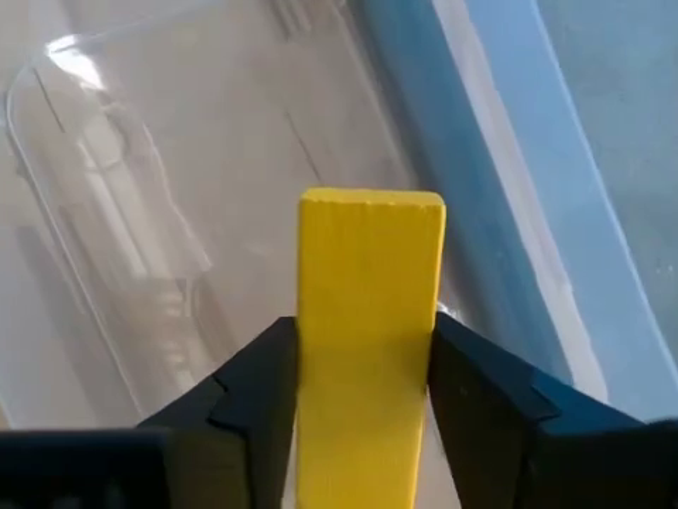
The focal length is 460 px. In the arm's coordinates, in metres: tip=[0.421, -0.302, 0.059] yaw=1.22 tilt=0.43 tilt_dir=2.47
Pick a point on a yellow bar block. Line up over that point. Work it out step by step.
Yellow bar block: at (370, 269)
Spot straight below the gripper: (362, 334)
Offset right in the picture ≈ -0.002 m
Offset up in the picture ≈ 0.015 m
Picture right, in the arm's axes = (cos(yaw), sin(yaw)) = (cos(1.22), sin(1.22)) = (0.344, 0.939)
Picture up, in the arm's axes = (-sin(yaw), cos(yaw)) = (-0.939, 0.344)
Move = offset right × picture right + offset up × picture up = -0.002 × (0.344, 0.939) + 0.015 × (-0.939, 0.344) = (-0.015, 0.003) m
New position = tip + move = (0.421, -0.302) + (-0.015, 0.003) = (0.406, -0.299) m
Length of the move = √((-0.015)² + 0.003²) = 0.015 m
Lined up before moving (within 0.02 m)? 0.015 < 0.02, so yes
